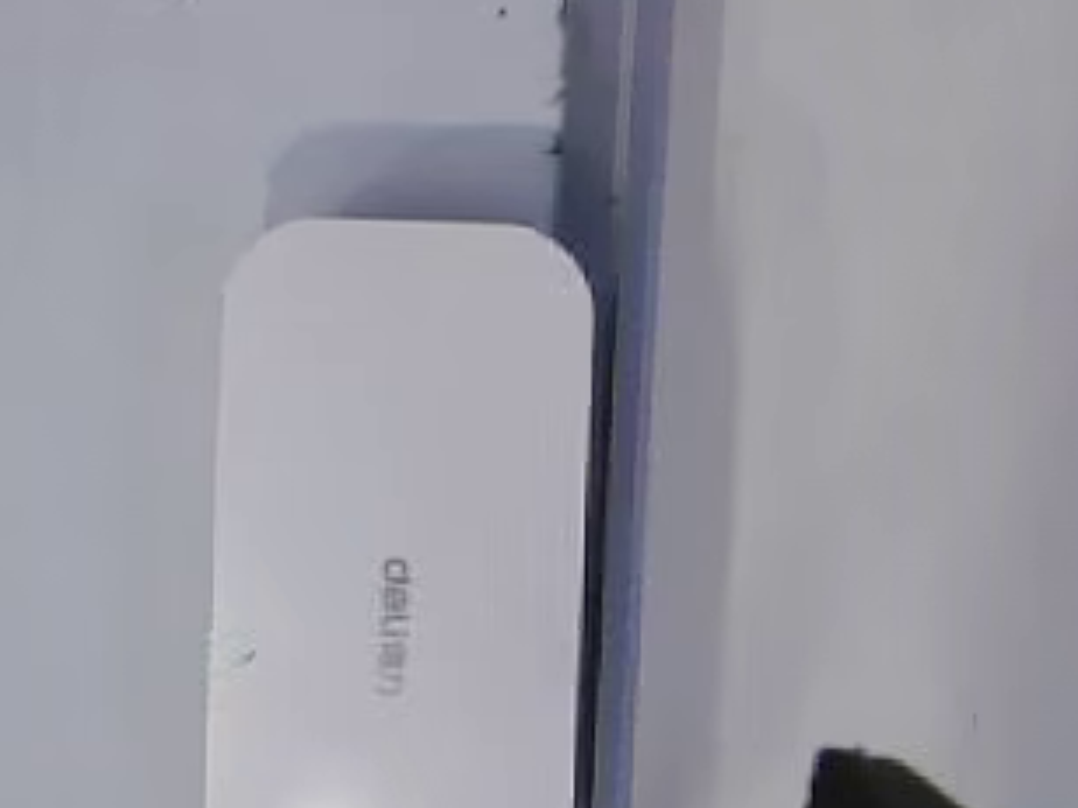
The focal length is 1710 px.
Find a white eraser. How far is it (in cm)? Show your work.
Location: (404, 362)
Edges: (215, 603), (578, 617)
Apparent size = sqrt((578 - 215)**2 + (617 - 603)**2) = 363 px
Actual size ~ 6.0 cm
Depth = focal length * actual size / apparent size = 1710 * 6.0 / 363 = 28.3 cm
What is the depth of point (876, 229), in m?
0.313
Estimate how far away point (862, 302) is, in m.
0.314
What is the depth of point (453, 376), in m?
0.282
